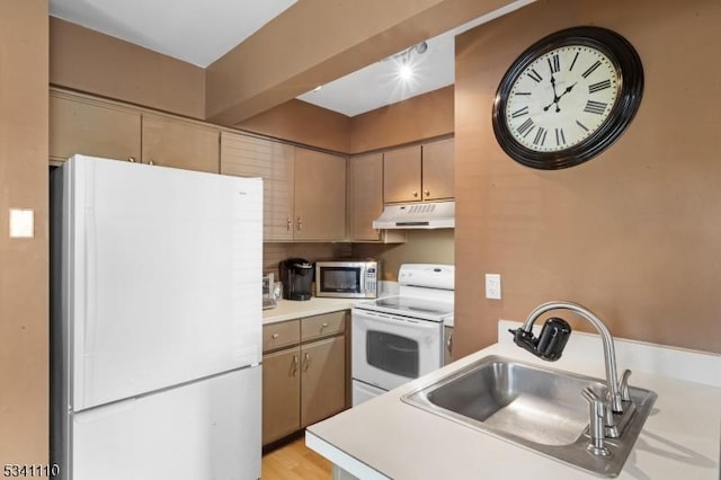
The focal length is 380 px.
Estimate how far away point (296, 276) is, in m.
2.896
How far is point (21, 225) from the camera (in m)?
1.469
